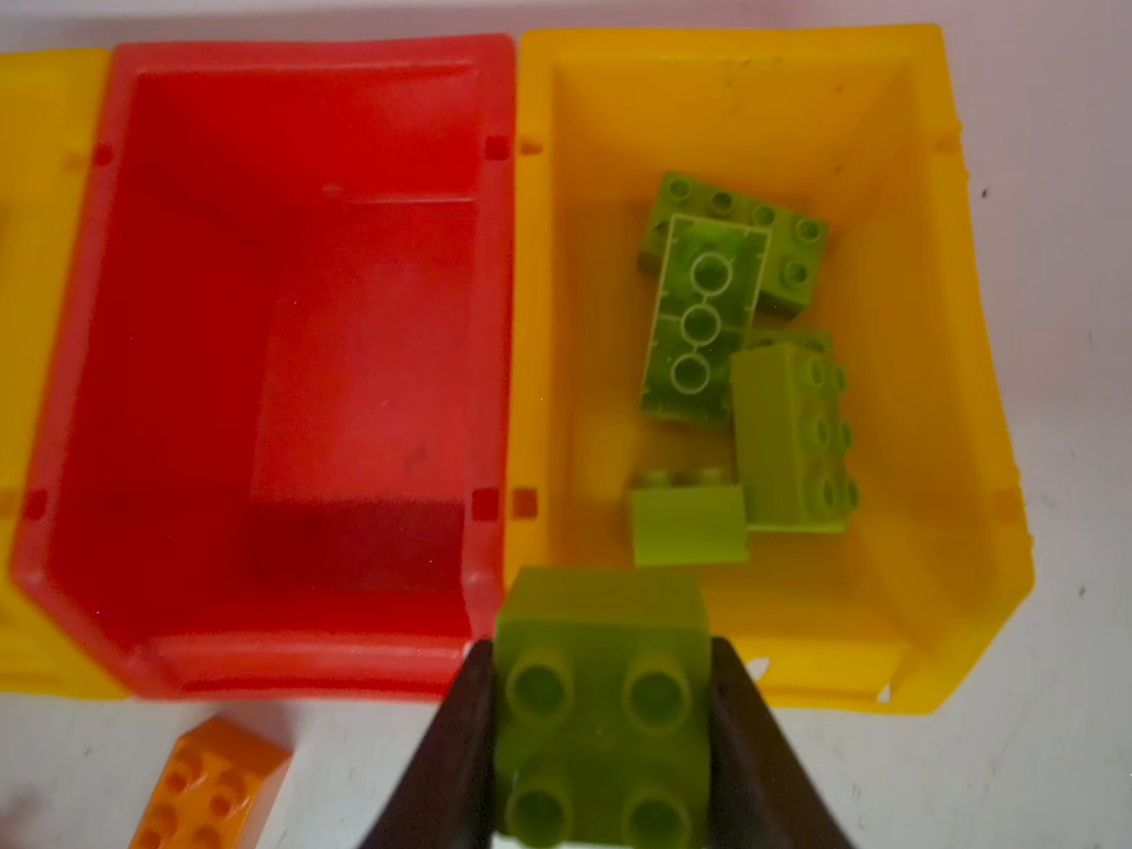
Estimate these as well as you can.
To get to the lime brick at [600, 633] in this view, which way must the red container at [260, 545] slide, left or right?
Answer:
right
Which way, closer to the camera or farther from it, must the red container at [260, 545] be carried to arrive at the lime brick at [600, 633]?
Answer:
closer
Is the red container at [260, 545] slimmer than 6.9 centimetres? True or false?
Answer:
False
